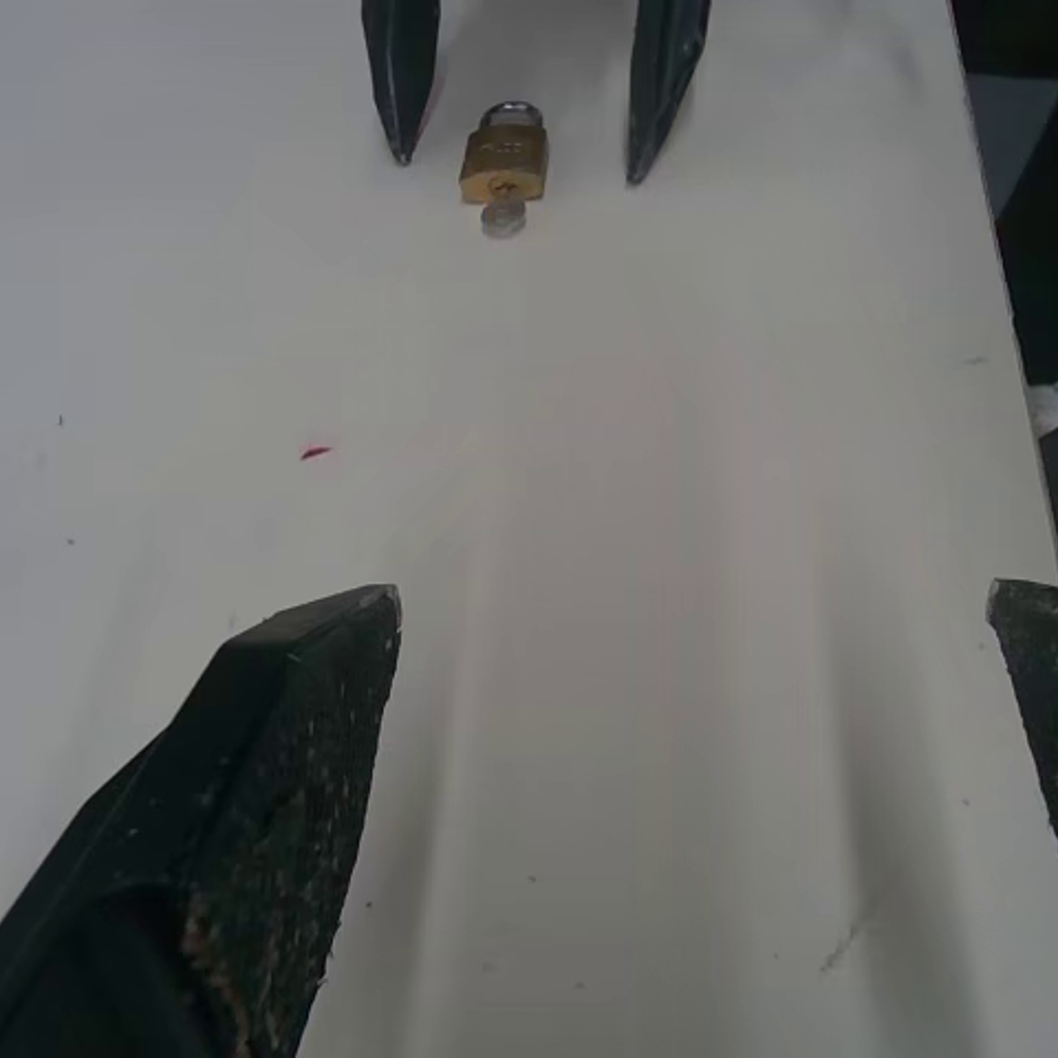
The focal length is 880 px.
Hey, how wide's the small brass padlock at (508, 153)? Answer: 2.4 centimeters.
